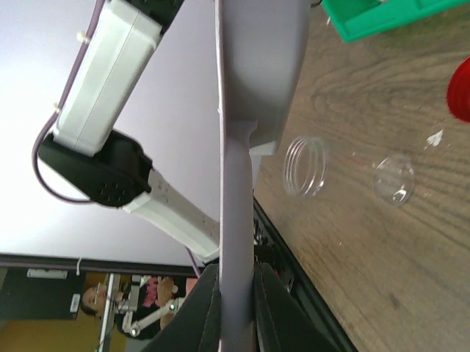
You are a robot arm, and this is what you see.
Is the small white scrap seen at (x=435, y=139) left or right of the gripper, and by how much (centimeters)?
right: 19.3cm
Along the gripper's axis, how far is the green tray seen at (x=356, y=18) ahead of the jaws (centimeters)?
33.6cm
what correction lines the end effector up with the green tray seen at (x=356, y=18)? horizontal and vertical
(Unit: centimeters)
right: 14.8cm; up: 10.0cm
Depth reading at the small white scrap seen at (x=435, y=139) (centimeters)?
27.7cm
